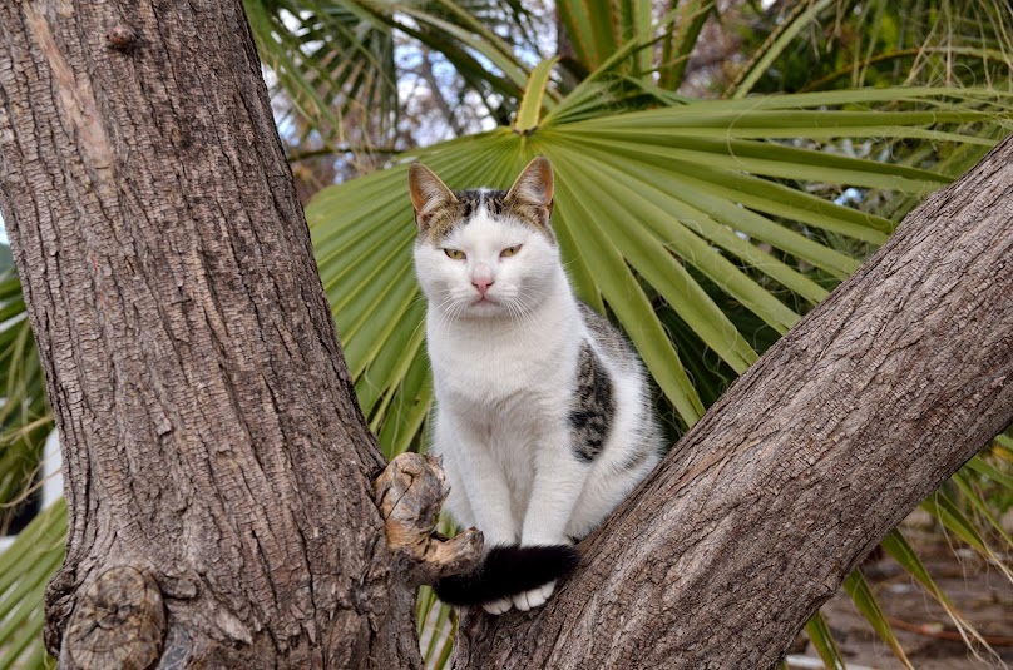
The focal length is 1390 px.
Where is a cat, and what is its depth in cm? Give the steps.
Position in the image: (522, 386)
Endpoints: (488, 190), (548, 596)
Span in pixels = √((548 - 488)² + (596 - 190)²) = 410 px
True span ≈ 31.0 cm
Depth = focal length × true span / span in pixels = 1390 × 31.0 / 410 = 105.1 cm
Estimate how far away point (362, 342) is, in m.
1.069
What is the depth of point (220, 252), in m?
0.839
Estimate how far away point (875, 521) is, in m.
0.871
